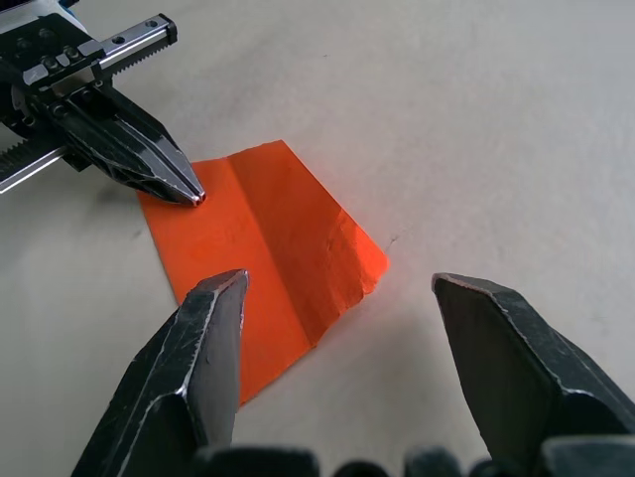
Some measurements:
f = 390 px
<question>Depth to pixel (270,388), please. A rough figure will do. Spell it out.</question>
<answer>Twelve centimetres.</answer>
<question>What's the camera depth reading for pixel (216,162)? A rough figure will do. Spell it out.</question>
<answer>Nineteen centimetres.</answer>
<question>distance from camera to pixel (157,142)? A rough figure will do. Spell it out.</question>
<answer>Eighteen centimetres.</answer>
<question>Work out how far pixel (398,124) is from the camera's viewpoint. A rough figure will do. Spell it out.</question>
<answer>Seventeen centimetres.</answer>
